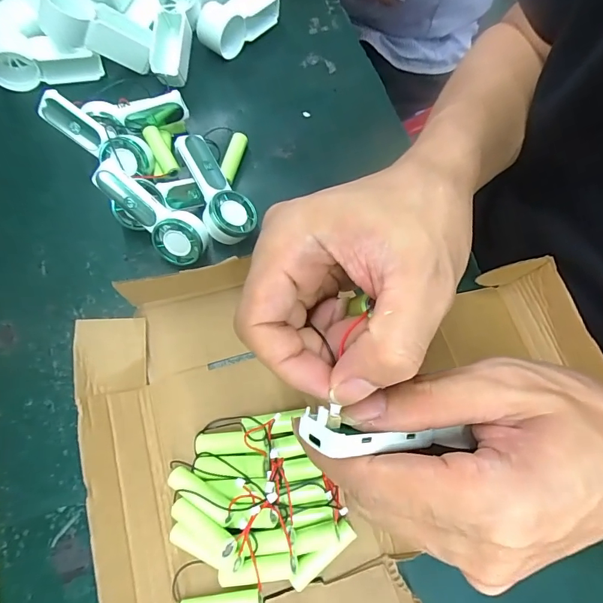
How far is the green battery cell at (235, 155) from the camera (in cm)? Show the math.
Edge pixels: (242, 133), (225, 178)
Physical size ~ 4.3 cm
Size in the image = sqrt((242 - 225)**2 + (178 - 133)**2) = 48 px
Focal length ~ 420 px
Depth = focal length * physical size / size in the image = 420 * 4.3 / 48 = 37.6 cm
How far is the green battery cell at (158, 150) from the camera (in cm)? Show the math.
Edge pixels: (150, 125), (174, 171)
Physical size ~ 4.4 cm
Size in the image = sqrt((174 - 150)**2 + (171 - 125)**2) = 52 px
Depth = focal length * physical size / size in the image = 420 * 4.4 / 52 = 35.5 cm
